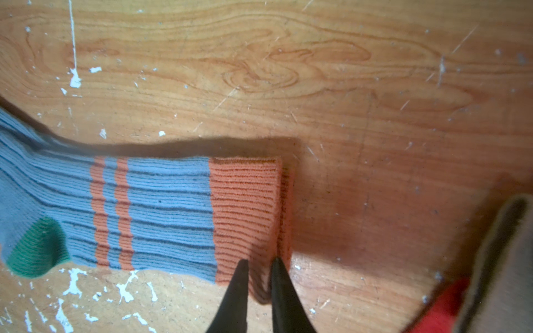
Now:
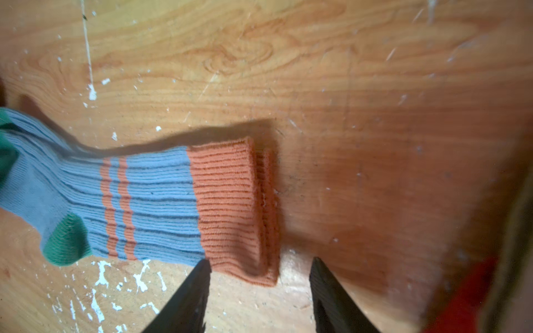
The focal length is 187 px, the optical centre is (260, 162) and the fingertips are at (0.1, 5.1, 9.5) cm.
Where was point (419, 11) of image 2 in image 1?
[431, 73]
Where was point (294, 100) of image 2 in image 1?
[314, 130]
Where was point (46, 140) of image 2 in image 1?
[6, 127]
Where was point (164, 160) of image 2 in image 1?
[180, 169]
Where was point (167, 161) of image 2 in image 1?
[183, 170]
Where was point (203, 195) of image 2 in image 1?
[221, 208]
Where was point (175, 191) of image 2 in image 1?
[188, 201]
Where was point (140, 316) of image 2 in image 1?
[122, 327]
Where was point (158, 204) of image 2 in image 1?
[166, 213]
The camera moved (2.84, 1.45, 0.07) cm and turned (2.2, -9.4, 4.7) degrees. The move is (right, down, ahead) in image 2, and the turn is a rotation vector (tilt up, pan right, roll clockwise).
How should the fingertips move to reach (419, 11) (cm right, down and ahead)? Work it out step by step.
In image 1: (431, 73)
Lens distortion: small
Corrected for the turn = (431, 73) rotated by (-2.2, 9.4, -4.7) degrees = (483, 49)
Disparity in x = 483 - 419 = 64 px
Pixels from centre = 483 - 260 = 223 px
Depth = (focal length × move right - pixels from centre × move ahead) / disparity = (187 × 2.84 - 223 × 0.07) / 64 = (531.08 - 15.61) / 64 = 515.47 / 64 = 8.1 cm
Right of the camera ≈ 6.9 cm
Down from the camera ≈ -6.1 cm
Offset = (right, down, depth) - fingertips = (6.9, -6.1, 8.1) - (0.1, 5.1, 9.5) = (6.8, -11.2, -1.4) cm
Between the fingers? no
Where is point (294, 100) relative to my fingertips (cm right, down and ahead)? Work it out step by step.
In image 1: (314, 130)
Lens distortion: small
Corrected for the turn = (314, 130) rotated by (-2.2, 9.4, -4.7) degrees = (346, 130)
Disparity in x = 346 - 294 = 52 px
Pixels from centre = 346 - 260 = 86 px
Depth = (focal length × move right - pixels from centre × move ahead) / disparity = (187 × 2.84 - 86 × 0.07) / 52 = (531.08 - 6.02) / 52 = 525.06 / 52 = 10.1 cm
Right of the camera ≈ 1.8 cm
Down from the camera ≈ -3.1 cm
Offset = (right, down, depth) - fingertips = (1.8, -3.1, 10.1) - (0.1, 5.1, 9.5) = (1.7, -8.2, 0.6) cm
Between the fingers? no
